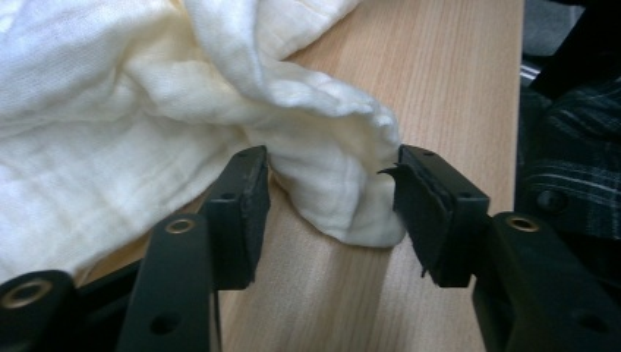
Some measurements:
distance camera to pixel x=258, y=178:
8.3 cm
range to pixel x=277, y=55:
11.4 cm
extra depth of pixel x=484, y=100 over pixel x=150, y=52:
3.9 cm
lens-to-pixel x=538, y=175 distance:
19.2 cm
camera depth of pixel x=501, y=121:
13.5 cm
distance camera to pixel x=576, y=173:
18.5 cm
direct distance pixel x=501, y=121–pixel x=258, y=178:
11.2 cm
